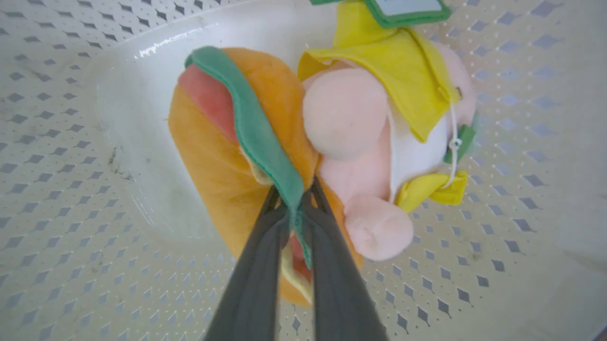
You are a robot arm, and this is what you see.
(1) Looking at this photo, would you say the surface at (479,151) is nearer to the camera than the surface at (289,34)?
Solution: Yes.
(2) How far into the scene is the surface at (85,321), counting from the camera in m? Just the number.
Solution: 0.138
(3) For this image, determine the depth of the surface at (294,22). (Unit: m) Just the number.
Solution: 0.163
